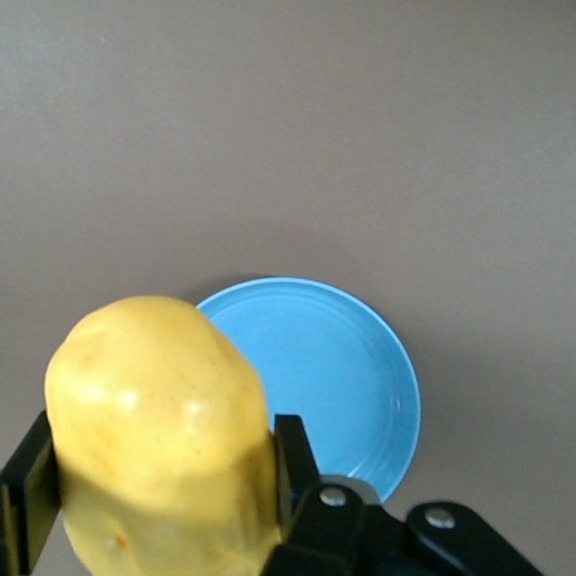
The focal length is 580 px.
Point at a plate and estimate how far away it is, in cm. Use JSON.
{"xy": [333, 364], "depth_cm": 42.7}
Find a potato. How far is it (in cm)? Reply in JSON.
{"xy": [157, 412], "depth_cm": 12.3}
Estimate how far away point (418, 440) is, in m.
0.435
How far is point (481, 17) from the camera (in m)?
0.410
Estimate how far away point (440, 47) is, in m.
0.412
